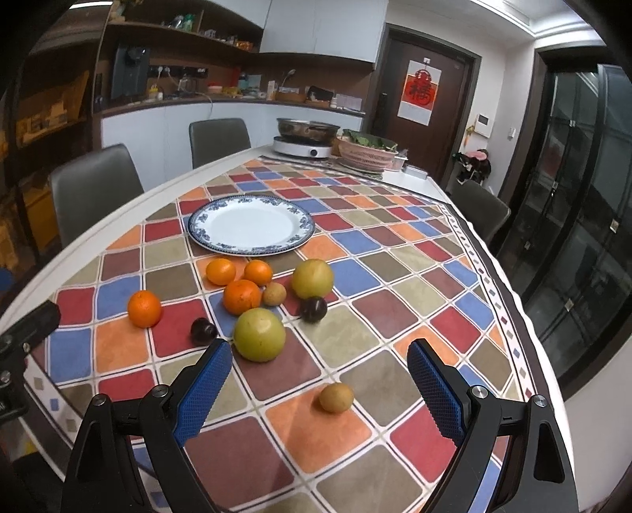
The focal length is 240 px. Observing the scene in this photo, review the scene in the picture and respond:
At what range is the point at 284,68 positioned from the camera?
5.695 feet

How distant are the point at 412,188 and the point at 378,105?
1762mm

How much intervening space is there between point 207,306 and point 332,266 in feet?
0.606

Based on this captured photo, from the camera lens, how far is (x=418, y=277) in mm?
376

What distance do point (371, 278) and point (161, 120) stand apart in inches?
49.34

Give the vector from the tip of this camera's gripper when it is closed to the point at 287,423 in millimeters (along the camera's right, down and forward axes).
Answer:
(-28, 90, 44)

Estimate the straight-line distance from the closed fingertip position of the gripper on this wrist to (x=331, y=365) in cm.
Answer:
11.4

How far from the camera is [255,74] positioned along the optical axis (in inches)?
70.68

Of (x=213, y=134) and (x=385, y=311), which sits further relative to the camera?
(x=213, y=134)

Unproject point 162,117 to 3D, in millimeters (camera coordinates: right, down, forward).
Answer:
(-783, -775, 841)

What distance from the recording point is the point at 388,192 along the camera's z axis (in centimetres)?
72.8

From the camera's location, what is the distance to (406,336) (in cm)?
27.3

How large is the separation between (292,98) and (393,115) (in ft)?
3.298

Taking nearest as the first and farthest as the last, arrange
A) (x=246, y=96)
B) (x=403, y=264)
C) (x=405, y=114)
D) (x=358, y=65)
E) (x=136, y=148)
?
(x=403, y=264) → (x=136, y=148) → (x=358, y=65) → (x=246, y=96) → (x=405, y=114)

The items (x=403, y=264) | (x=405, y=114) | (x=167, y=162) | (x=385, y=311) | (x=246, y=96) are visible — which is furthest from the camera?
(x=405, y=114)

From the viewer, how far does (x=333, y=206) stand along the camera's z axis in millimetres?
538

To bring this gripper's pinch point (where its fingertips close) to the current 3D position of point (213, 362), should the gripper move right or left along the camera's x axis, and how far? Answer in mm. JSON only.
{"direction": "left", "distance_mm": 46}

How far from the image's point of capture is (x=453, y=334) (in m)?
0.285

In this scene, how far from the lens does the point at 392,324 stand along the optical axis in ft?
0.933

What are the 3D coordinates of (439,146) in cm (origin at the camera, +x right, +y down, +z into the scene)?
(124.4, -130.6, 207.1)

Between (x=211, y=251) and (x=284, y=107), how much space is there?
79.26 inches

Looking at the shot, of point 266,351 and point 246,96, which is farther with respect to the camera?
point 246,96

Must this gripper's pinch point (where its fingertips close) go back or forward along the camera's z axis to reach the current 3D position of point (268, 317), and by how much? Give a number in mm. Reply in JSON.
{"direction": "forward", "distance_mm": 80}

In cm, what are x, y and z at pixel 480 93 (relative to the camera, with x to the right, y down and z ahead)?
(155.6, -172.9, 148.3)

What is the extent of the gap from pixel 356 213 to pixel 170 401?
0.516 m

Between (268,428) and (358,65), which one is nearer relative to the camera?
(268,428)

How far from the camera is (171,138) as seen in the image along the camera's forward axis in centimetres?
97.0
